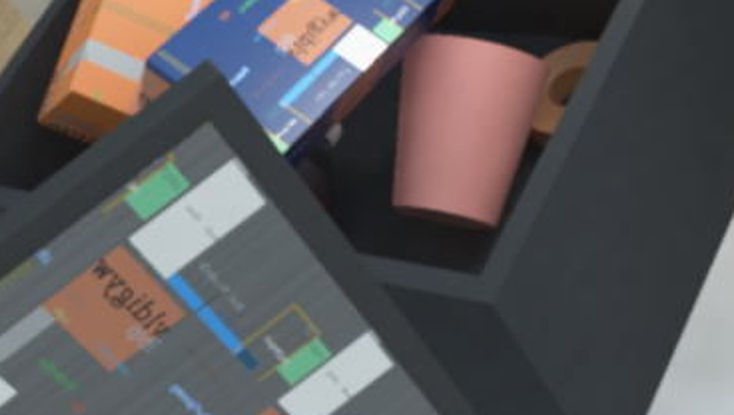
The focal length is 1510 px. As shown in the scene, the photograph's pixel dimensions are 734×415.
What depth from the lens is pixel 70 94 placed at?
0.824 meters

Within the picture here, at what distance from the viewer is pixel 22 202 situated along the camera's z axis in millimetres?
339

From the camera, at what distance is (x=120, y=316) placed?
0.361 m

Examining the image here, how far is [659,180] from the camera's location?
750 mm

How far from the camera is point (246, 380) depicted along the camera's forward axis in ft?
1.285

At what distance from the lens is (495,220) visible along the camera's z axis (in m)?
0.868

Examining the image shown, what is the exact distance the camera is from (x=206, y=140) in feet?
1.131

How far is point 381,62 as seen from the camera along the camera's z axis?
2.675 feet
